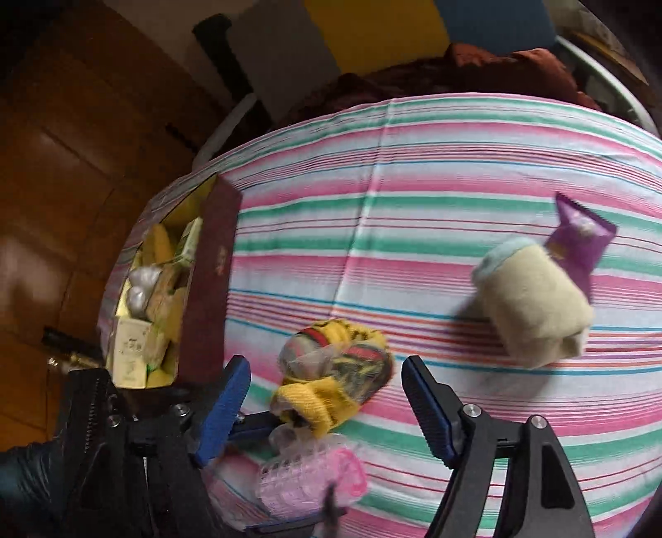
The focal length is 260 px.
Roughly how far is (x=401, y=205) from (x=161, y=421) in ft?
0.713

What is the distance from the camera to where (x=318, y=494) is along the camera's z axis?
0.107 metres

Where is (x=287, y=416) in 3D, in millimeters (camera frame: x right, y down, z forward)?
(-21, 69, 126)

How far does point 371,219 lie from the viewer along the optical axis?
0.212 meters

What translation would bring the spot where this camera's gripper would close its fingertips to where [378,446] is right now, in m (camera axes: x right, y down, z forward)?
(0.033, 0.063, 0.008)

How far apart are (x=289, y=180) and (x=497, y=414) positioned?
31.6 cm

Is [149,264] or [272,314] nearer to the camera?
[272,314]

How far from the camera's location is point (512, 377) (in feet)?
0.380

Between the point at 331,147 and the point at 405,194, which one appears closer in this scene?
the point at 405,194

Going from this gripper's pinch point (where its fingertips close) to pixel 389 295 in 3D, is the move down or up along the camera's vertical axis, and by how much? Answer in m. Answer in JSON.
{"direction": "up", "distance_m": 0.032}

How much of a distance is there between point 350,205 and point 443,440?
0.208 meters

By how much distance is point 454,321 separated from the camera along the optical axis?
148mm

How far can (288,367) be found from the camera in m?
0.129

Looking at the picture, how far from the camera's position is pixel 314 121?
1.144ft

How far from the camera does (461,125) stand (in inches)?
8.15

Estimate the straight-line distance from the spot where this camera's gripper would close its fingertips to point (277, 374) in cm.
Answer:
8.1

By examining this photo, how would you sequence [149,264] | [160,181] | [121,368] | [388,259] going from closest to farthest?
[388,259]
[121,368]
[149,264]
[160,181]

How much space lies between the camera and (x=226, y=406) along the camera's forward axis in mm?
86

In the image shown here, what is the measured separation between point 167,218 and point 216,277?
223 mm

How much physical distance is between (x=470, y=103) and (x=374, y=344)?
31.1 cm

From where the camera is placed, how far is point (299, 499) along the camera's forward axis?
105 millimetres

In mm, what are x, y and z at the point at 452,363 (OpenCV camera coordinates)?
(78, 46, 139)

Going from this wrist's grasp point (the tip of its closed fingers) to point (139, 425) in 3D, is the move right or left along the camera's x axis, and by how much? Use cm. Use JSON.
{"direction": "left", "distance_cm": 6.6}

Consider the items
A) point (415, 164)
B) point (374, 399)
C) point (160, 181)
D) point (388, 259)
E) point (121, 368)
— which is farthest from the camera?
point (160, 181)

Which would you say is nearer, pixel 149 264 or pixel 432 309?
pixel 432 309

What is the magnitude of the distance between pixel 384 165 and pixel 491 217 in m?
0.120

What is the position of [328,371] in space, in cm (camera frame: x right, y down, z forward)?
(0.2, 4.1, 12.2)
